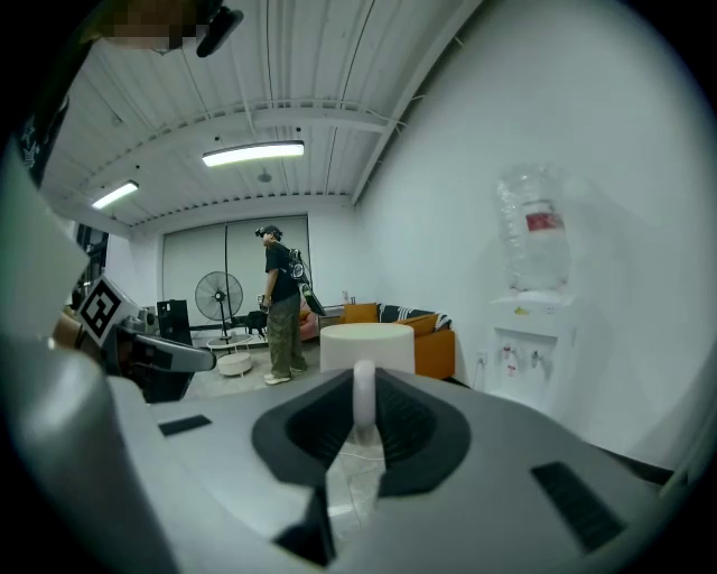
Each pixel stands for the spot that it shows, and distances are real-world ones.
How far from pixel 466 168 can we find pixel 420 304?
1254mm

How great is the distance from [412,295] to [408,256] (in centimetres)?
43.5

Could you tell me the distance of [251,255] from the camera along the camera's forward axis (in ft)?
10.039

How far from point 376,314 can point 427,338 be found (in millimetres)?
1468

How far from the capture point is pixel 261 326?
2.947 metres

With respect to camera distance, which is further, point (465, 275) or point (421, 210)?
point (421, 210)

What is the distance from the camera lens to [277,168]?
7.315 ft

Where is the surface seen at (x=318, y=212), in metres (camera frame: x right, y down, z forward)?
(-0.904, -1.521, 3.239)

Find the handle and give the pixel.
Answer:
[364,396]

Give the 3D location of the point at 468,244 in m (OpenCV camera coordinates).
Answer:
(0.725, -0.285, 1.029)

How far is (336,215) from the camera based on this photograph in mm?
3319

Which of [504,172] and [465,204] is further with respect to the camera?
[465,204]

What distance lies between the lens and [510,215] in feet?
1.564

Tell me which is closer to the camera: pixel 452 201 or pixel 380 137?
pixel 452 201

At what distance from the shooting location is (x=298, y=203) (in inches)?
123.81

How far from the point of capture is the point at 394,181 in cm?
189.0

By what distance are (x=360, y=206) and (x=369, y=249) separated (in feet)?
3.324

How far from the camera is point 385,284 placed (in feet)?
8.116
